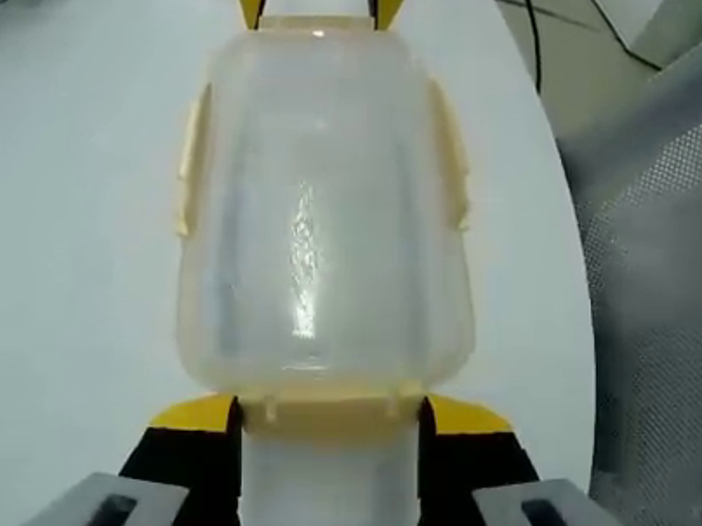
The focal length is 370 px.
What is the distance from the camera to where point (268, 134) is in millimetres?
214

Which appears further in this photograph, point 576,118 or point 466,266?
point 576,118

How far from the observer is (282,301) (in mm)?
171

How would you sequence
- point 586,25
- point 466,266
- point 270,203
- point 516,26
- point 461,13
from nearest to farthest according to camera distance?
point 270,203 → point 466,266 → point 461,13 → point 516,26 → point 586,25

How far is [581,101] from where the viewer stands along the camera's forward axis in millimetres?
1308

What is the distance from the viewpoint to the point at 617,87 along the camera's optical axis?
1.388 m

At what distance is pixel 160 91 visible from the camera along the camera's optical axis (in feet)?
0.756

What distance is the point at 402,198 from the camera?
199 millimetres

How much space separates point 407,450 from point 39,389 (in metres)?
0.232

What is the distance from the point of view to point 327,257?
0.181m

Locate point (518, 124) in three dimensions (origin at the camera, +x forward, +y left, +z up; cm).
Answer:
(25.2, -13.3, 10.5)

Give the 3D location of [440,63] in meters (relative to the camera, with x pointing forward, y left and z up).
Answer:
(0.261, -0.075, 0.160)

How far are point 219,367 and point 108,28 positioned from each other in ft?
1.116

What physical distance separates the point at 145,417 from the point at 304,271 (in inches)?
4.96

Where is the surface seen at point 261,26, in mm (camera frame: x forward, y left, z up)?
(163, 47, 125)

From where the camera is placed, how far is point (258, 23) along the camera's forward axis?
0.161 meters

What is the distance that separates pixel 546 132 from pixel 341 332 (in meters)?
0.227

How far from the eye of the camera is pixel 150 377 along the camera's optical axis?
17.8 centimetres

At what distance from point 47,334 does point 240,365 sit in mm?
144

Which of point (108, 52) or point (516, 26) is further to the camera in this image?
point (516, 26)

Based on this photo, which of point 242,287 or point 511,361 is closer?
point 242,287

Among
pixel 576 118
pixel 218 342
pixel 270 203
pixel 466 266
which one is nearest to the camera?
pixel 218 342

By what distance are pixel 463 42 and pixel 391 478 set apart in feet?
1.098
